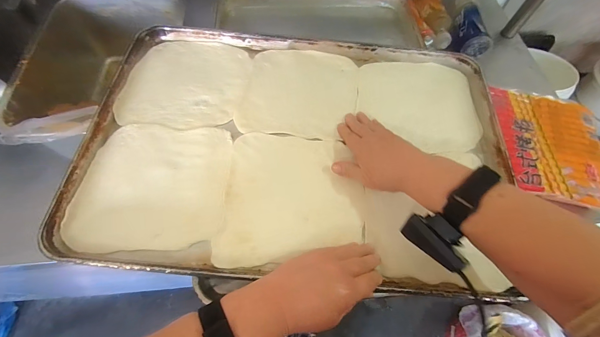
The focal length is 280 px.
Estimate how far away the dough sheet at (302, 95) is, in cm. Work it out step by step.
Endpoints: (235, 108), (356, 107)
Real size ≈ 20.0 cm
Size in the image = √((356 - 235)² + (108 - 107)²) = 121 px
Distance from the camera = focal length · real size / size in the image = 280 · 20.0 / 121 = 46.3 cm
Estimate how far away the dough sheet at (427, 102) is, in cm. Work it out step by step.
Endpoints: (356, 107), (475, 107)
Real size ≈ 19.8 cm
Size in the image = 475 - 356 = 119 px
Distance from the camera = focal length · real size / size in the image = 280 · 19.8 / 119 = 46.6 cm
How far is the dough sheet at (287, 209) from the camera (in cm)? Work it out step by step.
Endpoints: (211, 240), (363, 239)
Real size ≈ 21.0 cm
Size in the image = √((363 - 211)² + (240 - 239)²) = 152 px
Distance from the camera = focal length · real size / size in the image = 280 · 21.0 / 152 = 38.7 cm
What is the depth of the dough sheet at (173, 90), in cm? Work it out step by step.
Endpoints: (126, 81), (245, 88)
Real size ≈ 19.9 cm
Size in the image = √((245 - 126)² + (88 - 81)²) = 119 px
Distance from the camera = focal length · real size / size in the image = 280 · 19.9 / 119 = 46.8 cm
